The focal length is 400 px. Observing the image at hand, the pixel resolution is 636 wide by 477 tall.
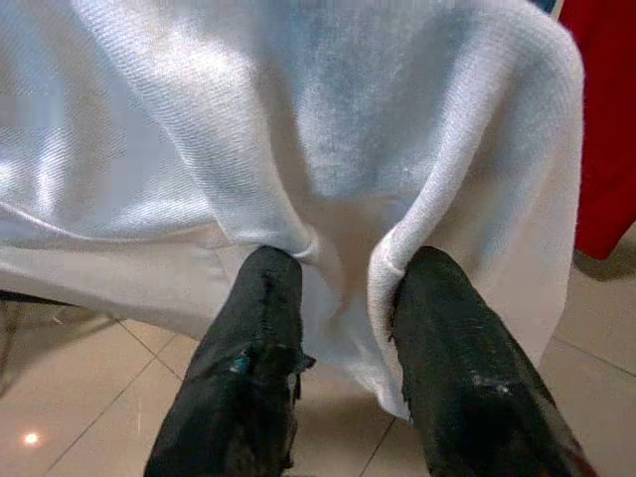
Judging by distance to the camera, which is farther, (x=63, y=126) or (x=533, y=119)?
(x=63, y=126)

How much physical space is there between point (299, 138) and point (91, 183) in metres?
0.063

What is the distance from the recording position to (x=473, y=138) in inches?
2.59

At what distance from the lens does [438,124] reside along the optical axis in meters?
0.071

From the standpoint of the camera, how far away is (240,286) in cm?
7.3

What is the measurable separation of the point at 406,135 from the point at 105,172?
78mm

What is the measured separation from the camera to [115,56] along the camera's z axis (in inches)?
2.69

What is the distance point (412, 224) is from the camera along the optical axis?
7.6cm

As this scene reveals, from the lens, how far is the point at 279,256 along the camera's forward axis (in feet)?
0.263

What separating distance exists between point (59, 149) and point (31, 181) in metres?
0.016

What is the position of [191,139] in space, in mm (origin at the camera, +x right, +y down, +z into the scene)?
(-23, -17, 72)

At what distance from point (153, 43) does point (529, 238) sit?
0.294 ft

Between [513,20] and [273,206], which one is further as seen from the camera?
[273,206]

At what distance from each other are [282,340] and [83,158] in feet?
0.249

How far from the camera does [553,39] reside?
0.060 metres

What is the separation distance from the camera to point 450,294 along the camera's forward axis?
71 millimetres

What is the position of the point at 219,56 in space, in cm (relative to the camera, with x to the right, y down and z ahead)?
(-1.7, -3.0, 6.7)

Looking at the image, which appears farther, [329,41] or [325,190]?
[325,190]

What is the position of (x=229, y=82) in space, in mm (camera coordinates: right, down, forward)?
(-15, -26, 68)

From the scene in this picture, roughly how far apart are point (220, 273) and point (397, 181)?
79 millimetres

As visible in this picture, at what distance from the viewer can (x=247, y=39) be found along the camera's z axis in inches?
2.66
